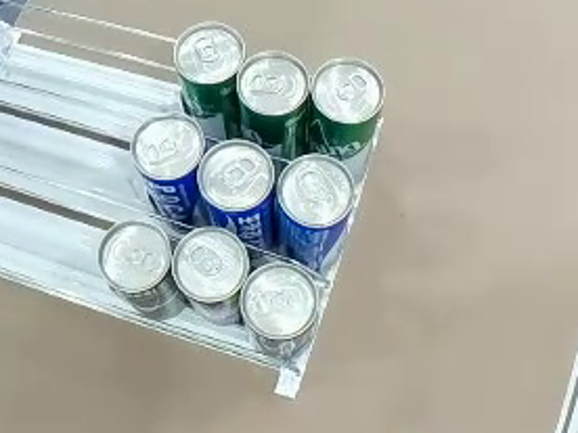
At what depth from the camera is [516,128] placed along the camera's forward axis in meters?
0.671

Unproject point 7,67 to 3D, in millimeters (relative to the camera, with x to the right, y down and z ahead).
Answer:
(-267, -145, 680)

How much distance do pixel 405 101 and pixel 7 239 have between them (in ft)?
1.236

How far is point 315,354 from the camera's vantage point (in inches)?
23.86

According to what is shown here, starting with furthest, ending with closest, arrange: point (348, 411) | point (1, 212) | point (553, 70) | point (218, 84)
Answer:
point (553, 70) → point (1, 212) → point (348, 411) → point (218, 84)

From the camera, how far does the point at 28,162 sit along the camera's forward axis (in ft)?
2.136

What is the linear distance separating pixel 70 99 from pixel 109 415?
289 mm

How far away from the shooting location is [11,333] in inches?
23.86

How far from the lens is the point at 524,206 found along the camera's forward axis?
64.8 centimetres

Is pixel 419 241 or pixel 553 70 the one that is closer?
pixel 419 241

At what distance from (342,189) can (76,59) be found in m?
0.325

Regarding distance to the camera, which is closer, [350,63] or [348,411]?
[350,63]

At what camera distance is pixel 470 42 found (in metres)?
0.698

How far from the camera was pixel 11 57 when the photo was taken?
0.684 metres

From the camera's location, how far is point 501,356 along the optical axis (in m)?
0.608

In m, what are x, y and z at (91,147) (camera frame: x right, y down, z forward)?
(-0.175, -0.062, 0.655)

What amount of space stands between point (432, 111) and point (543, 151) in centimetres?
10.9
